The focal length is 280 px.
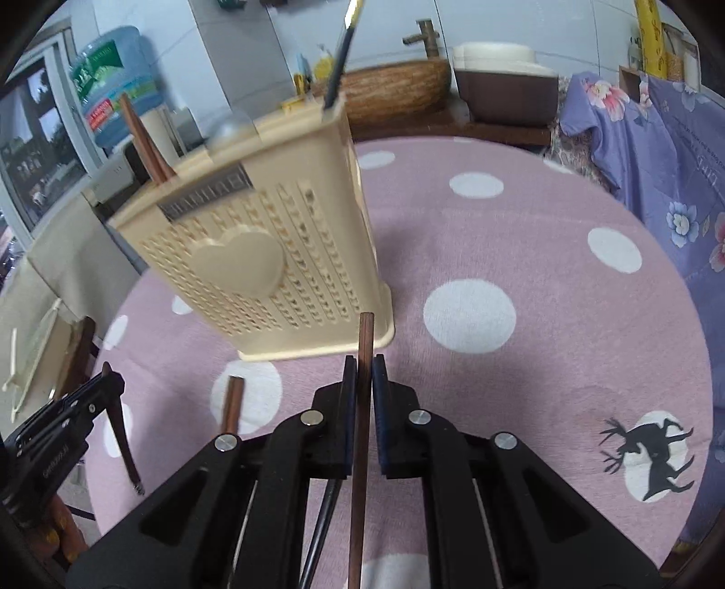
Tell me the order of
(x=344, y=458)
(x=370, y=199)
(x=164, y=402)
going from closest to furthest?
(x=344, y=458), (x=164, y=402), (x=370, y=199)

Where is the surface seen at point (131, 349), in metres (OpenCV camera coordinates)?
(-0.302, 0.074, 0.263)

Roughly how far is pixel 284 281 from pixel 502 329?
0.482 ft

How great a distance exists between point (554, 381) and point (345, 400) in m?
0.142

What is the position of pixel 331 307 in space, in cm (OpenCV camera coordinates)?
(-1.8, 0.8, 15.2)

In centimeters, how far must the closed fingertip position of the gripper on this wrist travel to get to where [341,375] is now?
6.2

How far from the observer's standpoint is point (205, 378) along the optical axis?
21.0cm

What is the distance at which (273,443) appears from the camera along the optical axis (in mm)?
63

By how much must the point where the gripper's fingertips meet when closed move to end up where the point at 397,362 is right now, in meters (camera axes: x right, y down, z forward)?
(0.021, 0.010, 0.054)

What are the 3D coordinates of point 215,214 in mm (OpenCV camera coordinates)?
(-61, -32, 100)

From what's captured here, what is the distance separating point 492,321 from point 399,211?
16.9 cm

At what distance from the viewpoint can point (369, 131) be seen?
1.792 feet

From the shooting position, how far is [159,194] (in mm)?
89

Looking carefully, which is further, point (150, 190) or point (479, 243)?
point (479, 243)

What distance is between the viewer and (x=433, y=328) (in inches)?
7.63

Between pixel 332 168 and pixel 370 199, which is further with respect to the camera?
pixel 370 199

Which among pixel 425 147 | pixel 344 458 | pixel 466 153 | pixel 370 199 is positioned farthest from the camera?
pixel 425 147

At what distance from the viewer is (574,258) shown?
19.9cm

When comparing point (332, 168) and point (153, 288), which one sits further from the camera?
point (153, 288)

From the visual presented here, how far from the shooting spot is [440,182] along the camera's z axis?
0.328 meters

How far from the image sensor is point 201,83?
518mm

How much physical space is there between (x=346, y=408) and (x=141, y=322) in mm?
369

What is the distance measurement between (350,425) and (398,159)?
16.34 inches

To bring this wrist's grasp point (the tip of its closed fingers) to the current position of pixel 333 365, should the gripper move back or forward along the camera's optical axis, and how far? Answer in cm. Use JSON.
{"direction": "forward", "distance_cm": 6.2}

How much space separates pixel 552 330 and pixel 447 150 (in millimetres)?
346

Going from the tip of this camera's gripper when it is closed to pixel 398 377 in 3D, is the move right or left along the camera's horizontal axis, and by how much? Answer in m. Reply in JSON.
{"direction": "right", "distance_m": 0.022}

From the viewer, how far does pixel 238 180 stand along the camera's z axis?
0.295 ft
